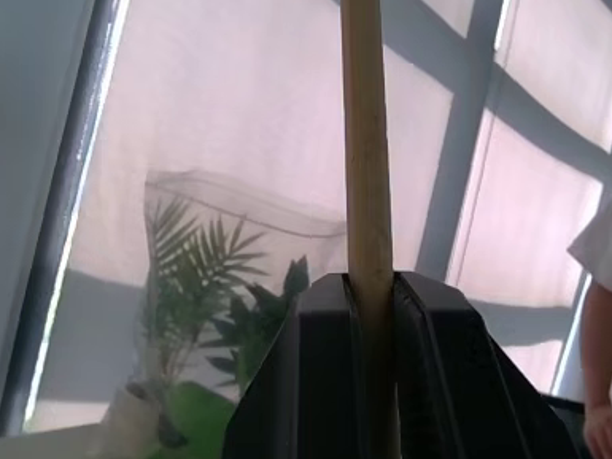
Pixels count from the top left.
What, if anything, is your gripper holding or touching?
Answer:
My gripper is holding a light wooden stick upright between its black fingers.
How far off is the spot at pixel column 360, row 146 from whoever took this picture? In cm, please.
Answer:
9.5
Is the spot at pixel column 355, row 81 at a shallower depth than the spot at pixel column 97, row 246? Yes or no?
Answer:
yes
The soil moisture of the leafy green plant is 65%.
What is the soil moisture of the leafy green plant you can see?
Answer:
It is 65%.
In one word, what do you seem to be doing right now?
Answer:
Gripping
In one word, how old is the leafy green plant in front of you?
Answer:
Unknown
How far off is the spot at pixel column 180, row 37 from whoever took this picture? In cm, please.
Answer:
104.0
